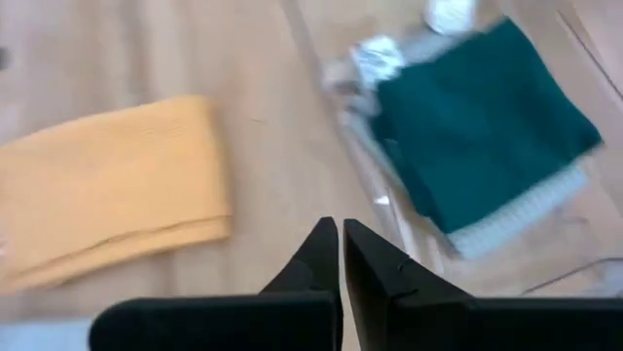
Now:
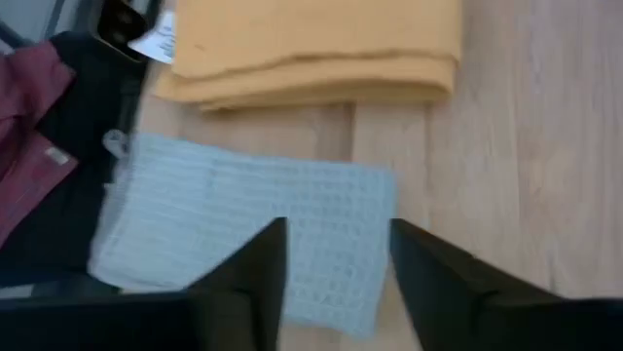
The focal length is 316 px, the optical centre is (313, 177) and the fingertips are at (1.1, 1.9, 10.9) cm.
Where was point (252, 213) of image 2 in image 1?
out of view
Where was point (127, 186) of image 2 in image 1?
out of view
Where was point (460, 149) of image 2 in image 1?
[248, 269]
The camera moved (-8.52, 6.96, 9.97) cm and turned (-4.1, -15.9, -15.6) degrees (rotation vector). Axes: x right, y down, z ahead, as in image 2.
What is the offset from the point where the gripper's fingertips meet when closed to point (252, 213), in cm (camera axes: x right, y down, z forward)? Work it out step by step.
In image 1: out of view, so can't triangulate
Depth ≈ 20.0 cm
Right of the camera = (x − centre x) × depth ÷ focal length = (252 − 313) × 20.0 ÷ 316 = -3.9 cm
Down from the camera = (y − centre y) × depth ÷ focal length = (213 − 177) × 20.0 ÷ 316 = 2.3 cm
Offset = (right, down, depth) − fingertips = (-3.9, 2.3, 20.0) − (1.1, 1.9, 10.9) = (-5.0, 0.4, 9.1) cm
Between the fingers? no
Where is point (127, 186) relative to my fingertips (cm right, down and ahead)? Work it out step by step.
In image 1: out of view, so can't triangulate
Depth ≈ 23.0 cm
Right of the camera ≈ -13.7 cm
Down from the camera ≈ 0.7 cm
Offset = (right, down, depth) − fingertips = (-13.7, 0.7, 23.0) − (1.1, 1.9, 10.9) = (-14.8, -1.2, 12.1) cm
Between the fingers? no
